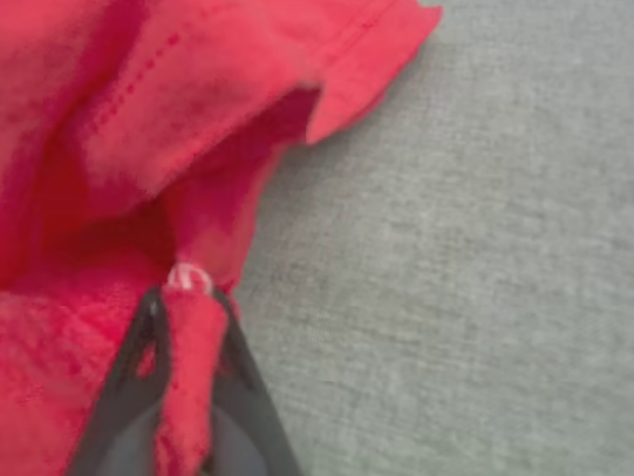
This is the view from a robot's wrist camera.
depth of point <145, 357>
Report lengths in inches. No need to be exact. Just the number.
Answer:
3
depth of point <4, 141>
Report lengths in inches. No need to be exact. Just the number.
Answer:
3
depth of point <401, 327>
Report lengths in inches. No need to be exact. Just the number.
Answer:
4
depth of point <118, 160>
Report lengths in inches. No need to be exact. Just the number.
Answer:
3
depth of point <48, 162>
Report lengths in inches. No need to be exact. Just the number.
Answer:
3
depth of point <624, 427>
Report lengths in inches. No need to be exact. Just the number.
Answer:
4
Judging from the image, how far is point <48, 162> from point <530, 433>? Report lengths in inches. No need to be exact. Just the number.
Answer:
4
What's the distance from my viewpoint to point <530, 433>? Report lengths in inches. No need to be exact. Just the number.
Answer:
4
